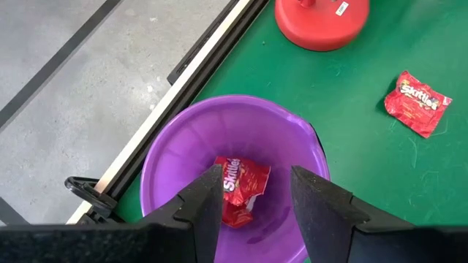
Q1. Compute the position of the red candy packet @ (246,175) relative to the camera in inches. Axis convention: x right, y down, z forward.
A1. (0.5, 2.1, 11.8)

